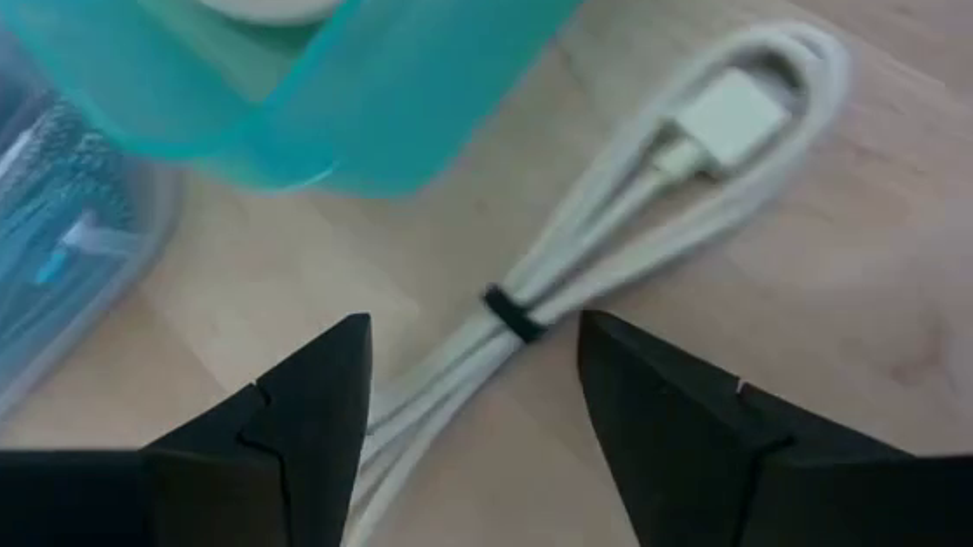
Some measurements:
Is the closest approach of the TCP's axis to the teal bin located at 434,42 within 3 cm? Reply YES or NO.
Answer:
NO
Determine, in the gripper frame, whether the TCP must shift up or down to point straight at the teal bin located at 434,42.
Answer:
up
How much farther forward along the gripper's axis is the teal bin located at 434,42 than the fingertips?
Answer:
0.6 cm
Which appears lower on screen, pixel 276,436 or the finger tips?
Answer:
pixel 276,436
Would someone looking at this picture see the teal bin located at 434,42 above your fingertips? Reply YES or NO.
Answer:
YES
